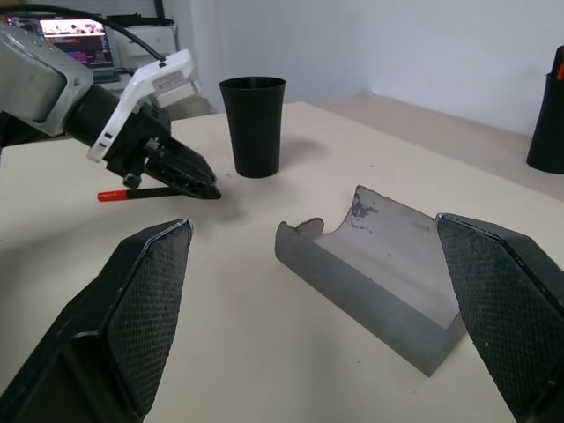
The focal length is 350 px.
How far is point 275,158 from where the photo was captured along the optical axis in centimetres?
45.9

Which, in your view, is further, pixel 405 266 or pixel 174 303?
pixel 405 266

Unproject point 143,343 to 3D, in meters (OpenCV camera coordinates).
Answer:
(-0.027, 0.026, 0.067)

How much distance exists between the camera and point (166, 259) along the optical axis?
0.270 ft

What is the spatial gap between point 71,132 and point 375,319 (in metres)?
0.287

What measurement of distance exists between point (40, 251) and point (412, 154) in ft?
1.593

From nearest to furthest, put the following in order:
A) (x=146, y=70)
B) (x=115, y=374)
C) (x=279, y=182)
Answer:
(x=115, y=374), (x=146, y=70), (x=279, y=182)

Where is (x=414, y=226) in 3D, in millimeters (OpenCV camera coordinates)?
(119, 16, 307)

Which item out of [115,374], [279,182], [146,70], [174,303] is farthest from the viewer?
[279,182]

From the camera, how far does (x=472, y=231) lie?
0.272 ft

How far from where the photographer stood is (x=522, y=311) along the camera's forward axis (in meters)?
0.065

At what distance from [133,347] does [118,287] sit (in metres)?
0.012

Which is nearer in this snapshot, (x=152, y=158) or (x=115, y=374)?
(x=115, y=374)

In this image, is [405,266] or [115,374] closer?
[115,374]

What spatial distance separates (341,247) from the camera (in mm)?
325

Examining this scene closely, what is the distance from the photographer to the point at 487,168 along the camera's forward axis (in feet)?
1.566

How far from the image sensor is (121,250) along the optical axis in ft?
0.240

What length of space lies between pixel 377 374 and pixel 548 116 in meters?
0.437

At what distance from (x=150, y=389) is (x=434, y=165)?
495mm

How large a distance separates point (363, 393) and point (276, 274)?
0.389 feet

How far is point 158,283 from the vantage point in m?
0.076

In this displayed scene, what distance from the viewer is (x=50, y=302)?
270 millimetres

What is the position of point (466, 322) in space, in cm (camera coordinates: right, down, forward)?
(4.6, 2.8, 8.5)
